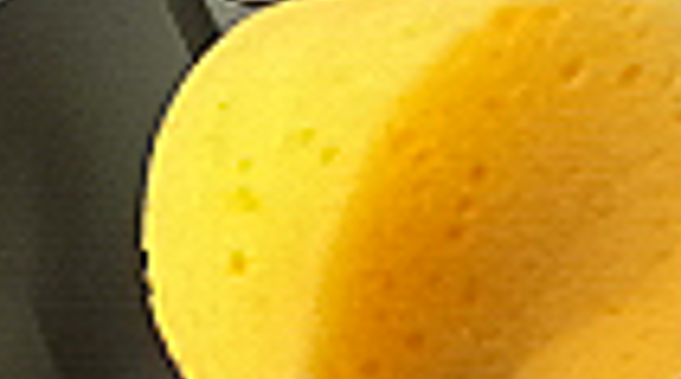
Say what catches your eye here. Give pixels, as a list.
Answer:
- sponge (452, 221)

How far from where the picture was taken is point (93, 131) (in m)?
0.238

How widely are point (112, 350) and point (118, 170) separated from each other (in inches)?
3.22

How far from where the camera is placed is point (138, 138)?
9.13 inches

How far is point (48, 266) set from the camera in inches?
9.71

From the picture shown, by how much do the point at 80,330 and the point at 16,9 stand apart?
0.501 ft

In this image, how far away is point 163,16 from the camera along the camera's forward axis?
0.225 meters

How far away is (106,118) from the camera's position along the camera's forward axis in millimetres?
236

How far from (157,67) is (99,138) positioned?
4.2 cm

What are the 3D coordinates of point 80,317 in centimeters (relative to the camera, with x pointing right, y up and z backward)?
(-12.0, -5.9, -24.2)

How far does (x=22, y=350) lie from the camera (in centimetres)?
28.1

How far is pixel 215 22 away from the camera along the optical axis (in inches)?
8.55

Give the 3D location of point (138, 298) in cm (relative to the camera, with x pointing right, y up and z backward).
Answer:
(-8.9, -4.8, -23.5)

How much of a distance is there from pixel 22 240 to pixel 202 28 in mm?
135

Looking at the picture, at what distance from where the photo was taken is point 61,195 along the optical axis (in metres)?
0.244
